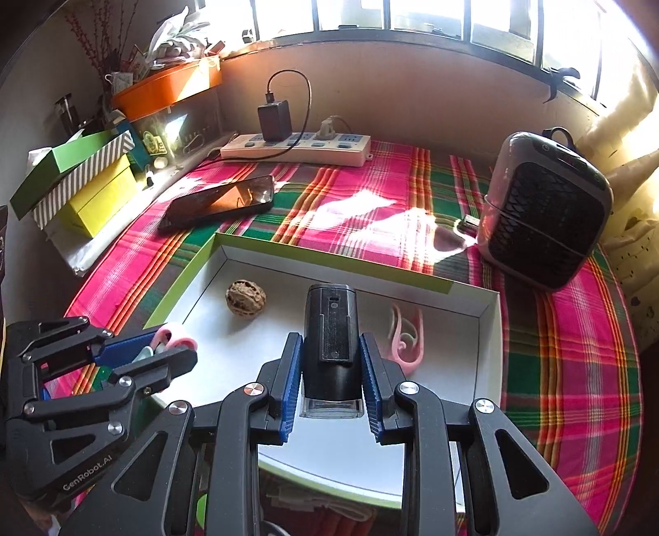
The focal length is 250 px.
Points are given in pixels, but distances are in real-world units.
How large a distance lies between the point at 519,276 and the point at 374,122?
0.382 meters

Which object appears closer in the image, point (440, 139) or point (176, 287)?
point (176, 287)

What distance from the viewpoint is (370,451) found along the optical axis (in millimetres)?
128

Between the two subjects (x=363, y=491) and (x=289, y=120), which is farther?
(x=289, y=120)

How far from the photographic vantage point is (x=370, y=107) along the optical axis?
1.300 feet

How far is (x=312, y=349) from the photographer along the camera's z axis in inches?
4.19

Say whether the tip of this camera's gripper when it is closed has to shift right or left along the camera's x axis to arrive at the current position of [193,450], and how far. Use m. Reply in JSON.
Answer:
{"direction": "left", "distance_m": 0.043}

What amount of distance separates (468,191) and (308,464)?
35.8 cm

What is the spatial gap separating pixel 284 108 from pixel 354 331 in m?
0.379

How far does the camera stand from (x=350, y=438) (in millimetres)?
134

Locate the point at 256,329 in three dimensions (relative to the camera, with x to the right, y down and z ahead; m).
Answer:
(-0.055, 0.041, 0.187)

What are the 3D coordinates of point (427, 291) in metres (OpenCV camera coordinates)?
(0.073, 0.011, 0.175)

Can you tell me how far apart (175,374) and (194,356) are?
0.62 inches

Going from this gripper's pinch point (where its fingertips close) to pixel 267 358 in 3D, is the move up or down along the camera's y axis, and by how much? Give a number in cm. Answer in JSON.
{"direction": "down", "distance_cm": 2.2}

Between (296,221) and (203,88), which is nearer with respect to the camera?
(296,221)

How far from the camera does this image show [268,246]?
20.1cm

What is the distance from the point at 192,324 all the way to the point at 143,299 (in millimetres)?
83

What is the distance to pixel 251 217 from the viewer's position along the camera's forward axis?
277mm

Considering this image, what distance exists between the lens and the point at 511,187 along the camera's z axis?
0.150 meters

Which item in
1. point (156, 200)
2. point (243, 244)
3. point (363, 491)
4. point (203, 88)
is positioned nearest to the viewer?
point (363, 491)

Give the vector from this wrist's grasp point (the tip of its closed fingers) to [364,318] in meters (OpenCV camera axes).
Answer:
(0.026, -0.005, 0.057)

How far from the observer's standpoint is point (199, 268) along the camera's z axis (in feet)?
0.658

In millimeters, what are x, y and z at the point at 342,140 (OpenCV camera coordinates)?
(23, -207, 348)

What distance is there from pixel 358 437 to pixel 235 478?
0.113 m

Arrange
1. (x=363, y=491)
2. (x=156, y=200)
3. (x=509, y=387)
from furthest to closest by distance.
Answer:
1. (x=156, y=200)
2. (x=509, y=387)
3. (x=363, y=491)

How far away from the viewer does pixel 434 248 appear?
0.231m

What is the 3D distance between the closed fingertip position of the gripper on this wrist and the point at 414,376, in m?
0.070
